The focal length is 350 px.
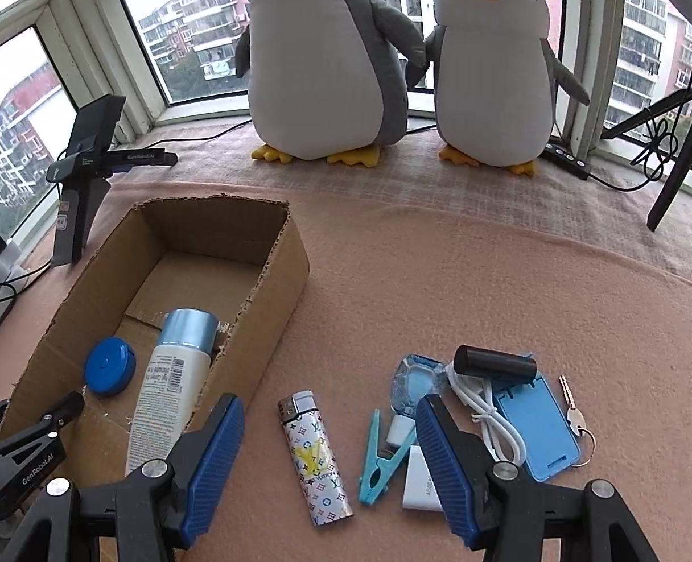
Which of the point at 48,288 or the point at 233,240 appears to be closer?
the point at 233,240

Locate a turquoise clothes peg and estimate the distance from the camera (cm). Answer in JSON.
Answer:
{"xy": [382, 455], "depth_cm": 17.7}

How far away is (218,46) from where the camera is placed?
44.7 centimetres

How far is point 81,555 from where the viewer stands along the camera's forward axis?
4.0 cm

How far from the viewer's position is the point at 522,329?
21.9cm

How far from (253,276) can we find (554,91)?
0.327 meters

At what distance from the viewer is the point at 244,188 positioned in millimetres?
357

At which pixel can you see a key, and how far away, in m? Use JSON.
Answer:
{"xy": [572, 416], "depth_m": 0.172}

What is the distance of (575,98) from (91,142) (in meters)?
0.524

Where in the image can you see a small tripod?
(680, 154)

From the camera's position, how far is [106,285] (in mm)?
251

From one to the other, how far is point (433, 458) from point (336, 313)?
0.164m

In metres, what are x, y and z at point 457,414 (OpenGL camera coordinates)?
(0.067, -0.079, -0.192)

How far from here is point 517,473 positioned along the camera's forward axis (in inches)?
2.70

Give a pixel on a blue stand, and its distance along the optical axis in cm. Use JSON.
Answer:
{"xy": [538, 427], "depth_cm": 17.3}

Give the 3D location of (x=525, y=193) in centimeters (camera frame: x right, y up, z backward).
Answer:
(17.5, 8.8, -30.5)

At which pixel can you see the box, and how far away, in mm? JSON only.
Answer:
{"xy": [282, 290], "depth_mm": 218}

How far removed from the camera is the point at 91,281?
0.236m

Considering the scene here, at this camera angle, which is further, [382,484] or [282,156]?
[282,156]

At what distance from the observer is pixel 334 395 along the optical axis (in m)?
0.210

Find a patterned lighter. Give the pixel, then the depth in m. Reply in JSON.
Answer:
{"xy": [317, 467], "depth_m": 0.175}

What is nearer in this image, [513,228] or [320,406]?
[320,406]

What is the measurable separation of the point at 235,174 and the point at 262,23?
0.592ft
